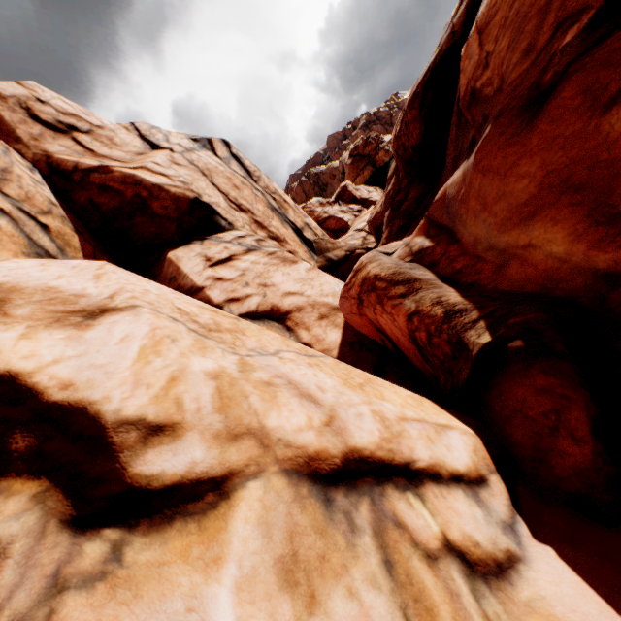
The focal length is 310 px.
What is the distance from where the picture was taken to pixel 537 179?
4.22 metres

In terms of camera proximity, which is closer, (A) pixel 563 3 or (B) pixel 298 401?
(B) pixel 298 401

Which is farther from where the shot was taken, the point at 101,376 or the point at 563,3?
the point at 563,3

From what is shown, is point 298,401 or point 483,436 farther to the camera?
point 483,436

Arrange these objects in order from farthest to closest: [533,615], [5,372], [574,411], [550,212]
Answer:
[550,212]
[5,372]
[574,411]
[533,615]

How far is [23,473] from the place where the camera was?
272 cm

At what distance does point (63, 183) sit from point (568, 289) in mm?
15346

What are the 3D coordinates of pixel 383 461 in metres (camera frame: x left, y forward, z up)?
(-0.80, 3.38, -1.64)

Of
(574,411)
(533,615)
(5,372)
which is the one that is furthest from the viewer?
(5,372)

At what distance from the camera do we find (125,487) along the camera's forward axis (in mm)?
2723

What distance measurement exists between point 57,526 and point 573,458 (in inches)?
182

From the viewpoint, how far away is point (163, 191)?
1239 cm

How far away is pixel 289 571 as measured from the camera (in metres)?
2.39

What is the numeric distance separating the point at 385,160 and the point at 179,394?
7309 centimetres

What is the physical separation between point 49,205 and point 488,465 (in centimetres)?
1377

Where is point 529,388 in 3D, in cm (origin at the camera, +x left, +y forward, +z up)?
(-247, 350, -88)

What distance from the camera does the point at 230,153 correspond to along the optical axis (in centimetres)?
1964

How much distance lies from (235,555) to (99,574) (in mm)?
908

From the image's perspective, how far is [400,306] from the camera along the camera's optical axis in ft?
20.6

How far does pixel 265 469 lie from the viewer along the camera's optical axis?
295 cm

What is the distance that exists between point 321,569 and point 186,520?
1.16 metres

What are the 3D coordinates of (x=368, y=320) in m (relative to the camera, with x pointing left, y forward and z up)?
(-1.42, 7.62, -0.25)

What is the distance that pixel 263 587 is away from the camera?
90.9 inches
